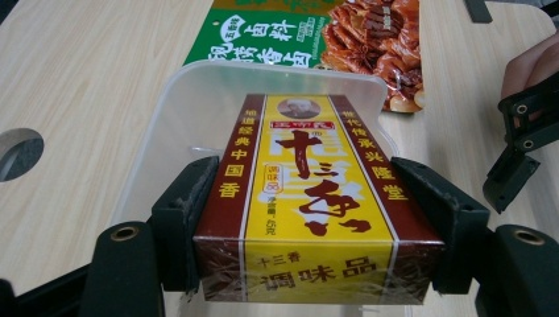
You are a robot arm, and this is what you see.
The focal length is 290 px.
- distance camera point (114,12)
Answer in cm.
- about 31.4 centimetres
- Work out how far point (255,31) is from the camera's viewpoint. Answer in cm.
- about 29.7 centimetres
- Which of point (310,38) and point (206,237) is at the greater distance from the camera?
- point (310,38)
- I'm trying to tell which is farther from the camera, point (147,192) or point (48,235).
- point (48,235)
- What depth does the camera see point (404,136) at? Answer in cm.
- about 25.2 centimetres
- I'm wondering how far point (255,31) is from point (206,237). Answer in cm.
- about 27.3 centimetres
